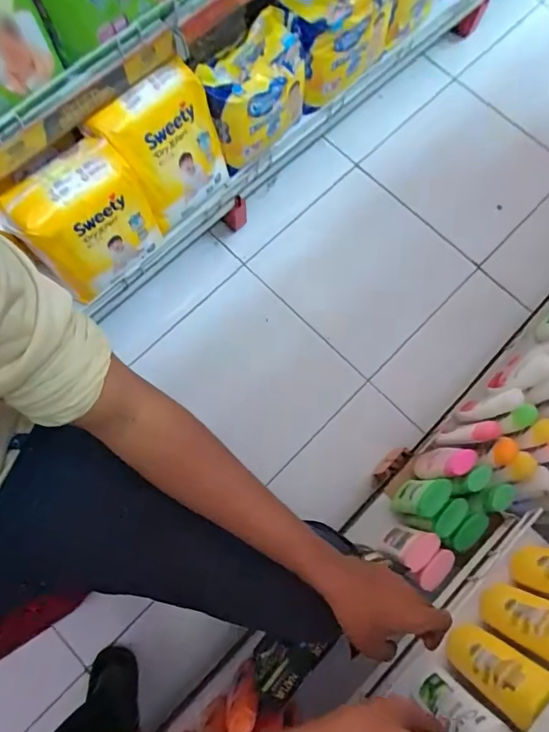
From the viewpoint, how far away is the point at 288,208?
1110 mm

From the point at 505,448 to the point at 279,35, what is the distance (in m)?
0.793

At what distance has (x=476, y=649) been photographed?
0.482 metres

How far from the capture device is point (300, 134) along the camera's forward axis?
1018 mm

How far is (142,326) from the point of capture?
0.979 m

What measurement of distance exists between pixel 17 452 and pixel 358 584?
1.128 ft

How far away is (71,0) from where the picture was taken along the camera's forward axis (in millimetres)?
560

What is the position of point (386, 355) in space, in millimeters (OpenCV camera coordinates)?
(256, -24, 1061)

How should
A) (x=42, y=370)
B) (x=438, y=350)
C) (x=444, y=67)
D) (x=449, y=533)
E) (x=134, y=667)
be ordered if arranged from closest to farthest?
(x=42, y=370)
(x=449, y=533)
(x=134, y=667)
(x=438, y=350)
(x=444, y=67)

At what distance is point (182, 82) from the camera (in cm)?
72.9

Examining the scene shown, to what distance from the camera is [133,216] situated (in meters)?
0.782

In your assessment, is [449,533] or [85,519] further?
[449,533]

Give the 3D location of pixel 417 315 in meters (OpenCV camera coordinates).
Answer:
(0.337, -0.119, 1.089)

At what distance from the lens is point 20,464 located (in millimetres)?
442

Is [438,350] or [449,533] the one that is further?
[438,350]

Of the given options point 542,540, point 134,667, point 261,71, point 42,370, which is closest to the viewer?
point 42,370

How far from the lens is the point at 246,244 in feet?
3.543

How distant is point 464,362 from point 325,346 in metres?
0.313

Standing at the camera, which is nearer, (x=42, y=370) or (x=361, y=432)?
(x=42, y=370)

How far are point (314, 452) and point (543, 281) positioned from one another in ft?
2.654

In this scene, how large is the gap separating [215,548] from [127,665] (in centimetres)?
60.5

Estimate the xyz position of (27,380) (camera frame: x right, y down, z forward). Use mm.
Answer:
(-170, 10, 318)

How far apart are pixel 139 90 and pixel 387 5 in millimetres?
559
